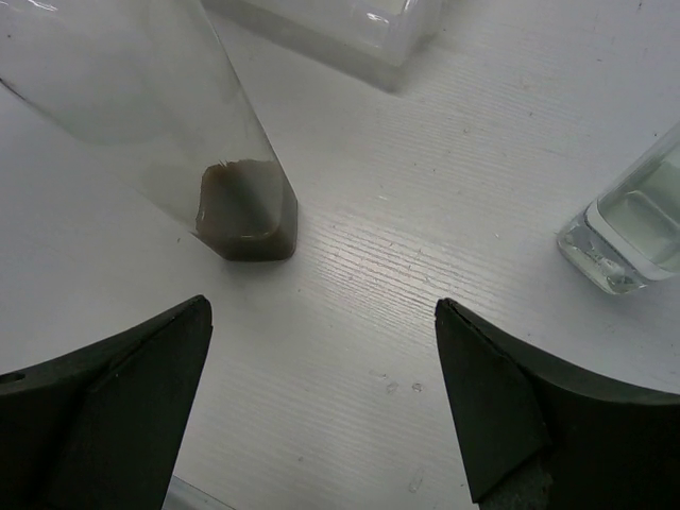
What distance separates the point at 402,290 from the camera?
267 millimetres

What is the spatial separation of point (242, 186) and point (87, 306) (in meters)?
0.172

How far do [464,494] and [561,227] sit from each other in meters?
0.173

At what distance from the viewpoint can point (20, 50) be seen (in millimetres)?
112

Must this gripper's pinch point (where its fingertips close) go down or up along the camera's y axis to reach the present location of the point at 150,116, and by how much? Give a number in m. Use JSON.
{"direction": "up", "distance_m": 0.065}

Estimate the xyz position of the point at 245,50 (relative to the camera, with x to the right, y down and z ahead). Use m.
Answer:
(-0.077, -0.172, 0.336)

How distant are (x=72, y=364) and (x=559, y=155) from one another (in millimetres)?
299

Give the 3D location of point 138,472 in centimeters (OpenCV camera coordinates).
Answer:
(-4.7, 4.9, 9.6)

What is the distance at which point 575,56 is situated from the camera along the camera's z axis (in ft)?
0.992

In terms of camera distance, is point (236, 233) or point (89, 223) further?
point (89, 223)

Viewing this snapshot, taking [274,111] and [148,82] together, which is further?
[274,111]

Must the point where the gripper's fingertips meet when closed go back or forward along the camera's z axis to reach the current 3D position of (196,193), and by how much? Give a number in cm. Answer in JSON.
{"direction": "forward", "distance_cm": 3.4}

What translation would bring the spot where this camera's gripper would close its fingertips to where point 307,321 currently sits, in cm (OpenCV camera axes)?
(-1.5, 2.2, 11.8)

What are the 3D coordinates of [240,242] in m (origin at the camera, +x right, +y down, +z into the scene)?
(-0.058, -0.011, 0.244)

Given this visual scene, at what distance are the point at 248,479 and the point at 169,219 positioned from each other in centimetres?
18.2

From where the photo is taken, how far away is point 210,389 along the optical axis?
0.857ft

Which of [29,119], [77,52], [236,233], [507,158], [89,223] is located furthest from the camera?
[29,119]

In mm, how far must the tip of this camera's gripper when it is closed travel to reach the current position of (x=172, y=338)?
53

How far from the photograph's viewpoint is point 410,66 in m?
0.315

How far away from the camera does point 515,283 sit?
0.856 ft

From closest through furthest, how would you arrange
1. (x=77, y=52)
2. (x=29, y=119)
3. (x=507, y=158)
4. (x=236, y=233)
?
1. (x=77, y=52)
2. (x=236, y=233)
3. (x=507, y=158)
4. (x=29, y=119)

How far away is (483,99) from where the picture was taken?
30.0 centimetres

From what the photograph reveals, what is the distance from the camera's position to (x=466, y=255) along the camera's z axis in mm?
269

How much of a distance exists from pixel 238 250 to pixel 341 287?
6.9cm

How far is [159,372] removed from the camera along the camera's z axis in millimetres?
107

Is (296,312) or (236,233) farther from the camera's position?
(296,312)

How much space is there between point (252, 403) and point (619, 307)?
0.761 ft
